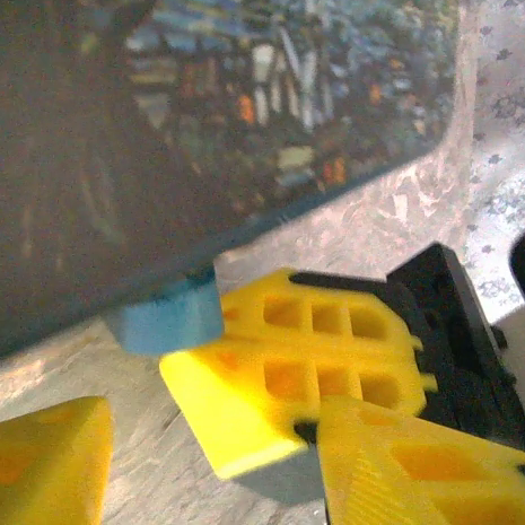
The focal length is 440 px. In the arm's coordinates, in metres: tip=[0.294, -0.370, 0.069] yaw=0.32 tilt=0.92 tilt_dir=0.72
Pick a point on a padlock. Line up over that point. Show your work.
Padlock: at (169, 318)
Where the gripper would land: (75, 363)
Offset right in the image ≈ -0.004 m
Offset up in the image ≈ 0.021 m
Image right, in the arm's axes = (cos(yaw), sin(yaw)) = (cos(0.32), sin(0.32)) = (0.949, 0.315)
Image up, in the arm's axes = (-sin(yaw), cos(yaw)) = (-0.315, 0.949)
Move = offset right × image right + offset up × image up = -0.004 × (0.949, 0.315) + 0.021 × (-0.315, 0.949) = (-0.010, 0.019) m
New position = tip + move = (0.294, -0.370) + (-0.010, 0.019) = (0.284, -0.351) m
Length of the move = √((-0.010)² + 0.019²) = 0.021 m
Already lined up (within 0.02 m)? 0.021 ≥ 0.02, so no
